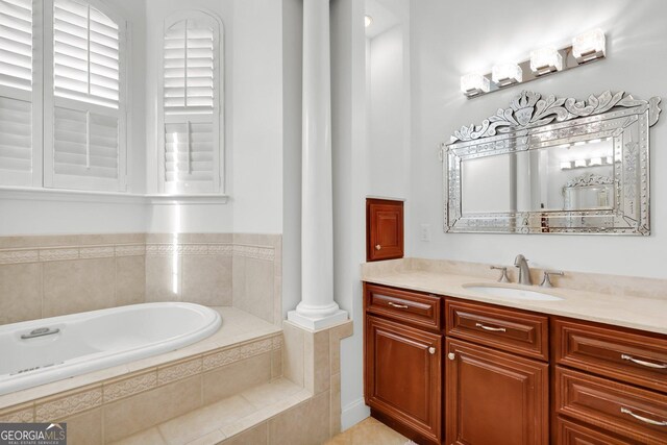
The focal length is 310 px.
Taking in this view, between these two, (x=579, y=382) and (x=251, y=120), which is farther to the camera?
(x=251, y=120)

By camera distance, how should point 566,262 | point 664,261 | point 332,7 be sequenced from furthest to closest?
1. point 332,7
2. point 566,262
3. point 664,261

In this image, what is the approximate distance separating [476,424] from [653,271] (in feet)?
3.81

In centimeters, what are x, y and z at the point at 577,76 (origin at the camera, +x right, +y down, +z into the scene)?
(139, -83, 176)

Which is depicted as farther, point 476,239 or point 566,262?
point 476,239

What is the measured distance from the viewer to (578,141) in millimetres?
1750

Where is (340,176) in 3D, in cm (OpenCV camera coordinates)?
(5, -32, 214)

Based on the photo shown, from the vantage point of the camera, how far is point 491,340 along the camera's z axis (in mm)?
1505

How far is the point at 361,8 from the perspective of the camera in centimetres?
212

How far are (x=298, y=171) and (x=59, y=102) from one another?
5.79 ft

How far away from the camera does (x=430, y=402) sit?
5.65ft

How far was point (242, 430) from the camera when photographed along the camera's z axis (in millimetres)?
1503

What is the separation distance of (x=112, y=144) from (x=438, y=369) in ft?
9.26

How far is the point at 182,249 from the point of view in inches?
103

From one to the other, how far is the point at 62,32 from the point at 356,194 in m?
2.40

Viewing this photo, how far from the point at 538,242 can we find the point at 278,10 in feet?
7.45

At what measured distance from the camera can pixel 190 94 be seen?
2590 millimetres

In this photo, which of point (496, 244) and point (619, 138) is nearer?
point (619, 138)

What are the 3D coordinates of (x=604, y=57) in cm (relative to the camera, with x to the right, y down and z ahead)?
(146, -89, 167)

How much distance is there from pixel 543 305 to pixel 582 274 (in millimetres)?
610

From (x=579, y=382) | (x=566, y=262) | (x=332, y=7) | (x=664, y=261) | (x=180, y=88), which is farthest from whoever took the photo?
(x=180, y=88)

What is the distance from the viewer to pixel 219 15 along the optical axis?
103 inches

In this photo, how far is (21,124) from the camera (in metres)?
2.05
